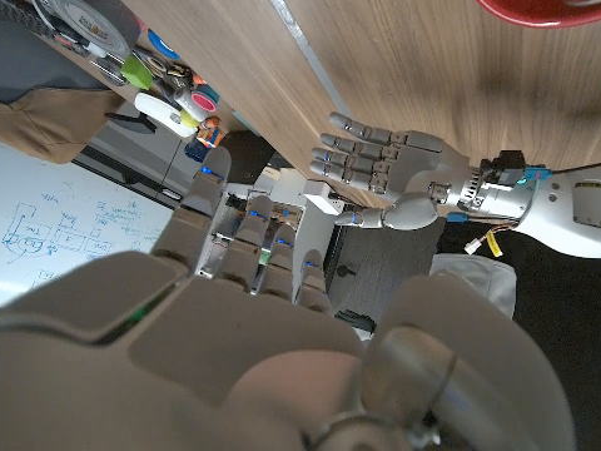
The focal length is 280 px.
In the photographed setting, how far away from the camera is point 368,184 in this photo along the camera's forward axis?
377 mm

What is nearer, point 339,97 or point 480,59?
point 480,59

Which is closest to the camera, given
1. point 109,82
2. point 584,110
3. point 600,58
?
point 600,58

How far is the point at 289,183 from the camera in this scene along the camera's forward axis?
1.89m

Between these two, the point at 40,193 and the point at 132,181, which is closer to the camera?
the point at 40,193

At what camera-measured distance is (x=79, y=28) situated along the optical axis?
614 mm

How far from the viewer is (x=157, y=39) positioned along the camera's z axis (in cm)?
69.3

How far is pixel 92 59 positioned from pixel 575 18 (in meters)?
1.05

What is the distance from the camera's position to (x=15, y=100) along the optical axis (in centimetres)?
121.5

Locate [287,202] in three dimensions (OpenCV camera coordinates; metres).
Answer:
(-0.078, -0.142, 1.876)

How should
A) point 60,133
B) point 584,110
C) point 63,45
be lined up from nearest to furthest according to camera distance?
point 584,110 → point 63,45 → point 60,133

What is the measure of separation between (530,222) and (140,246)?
2.08 metres

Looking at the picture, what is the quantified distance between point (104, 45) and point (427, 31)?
65.8 centimetres

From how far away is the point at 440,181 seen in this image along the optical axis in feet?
1.07

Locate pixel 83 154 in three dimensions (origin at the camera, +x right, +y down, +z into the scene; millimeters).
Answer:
(-1179, -357, 1657)

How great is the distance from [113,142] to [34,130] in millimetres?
666

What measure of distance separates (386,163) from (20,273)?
76.61 inches

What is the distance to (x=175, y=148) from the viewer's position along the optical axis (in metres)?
2.23

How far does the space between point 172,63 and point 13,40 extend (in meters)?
0.79

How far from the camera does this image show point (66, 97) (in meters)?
1.29

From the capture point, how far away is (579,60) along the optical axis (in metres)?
0.27

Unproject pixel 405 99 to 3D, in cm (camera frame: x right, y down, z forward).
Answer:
(16.0, -17.6, 41.0)

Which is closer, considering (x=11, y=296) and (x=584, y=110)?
(x=584, y=110)
